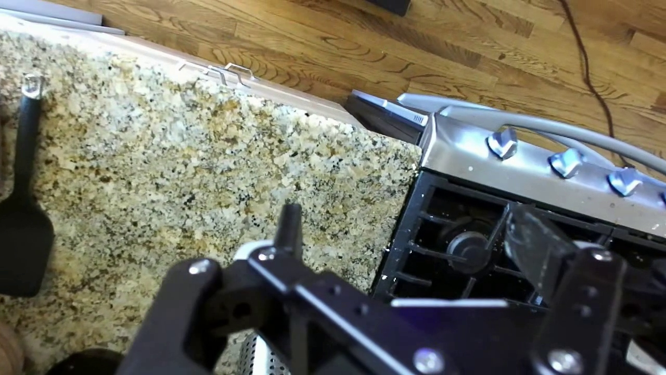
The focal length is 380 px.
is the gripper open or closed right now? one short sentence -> The gripper is open, with its two fingers spread well apart.
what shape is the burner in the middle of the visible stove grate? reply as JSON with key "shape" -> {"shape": "round"}
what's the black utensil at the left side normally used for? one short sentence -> It's a spatula, normally used for flipping or lifting food while cooking.
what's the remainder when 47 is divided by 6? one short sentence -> The remainder is 5.
In this picture, how far from the camera is the black-and-steel stove located at (536, 176)? [cm] Roughly is fine. Reply in plain English. -> 65 cm or so.
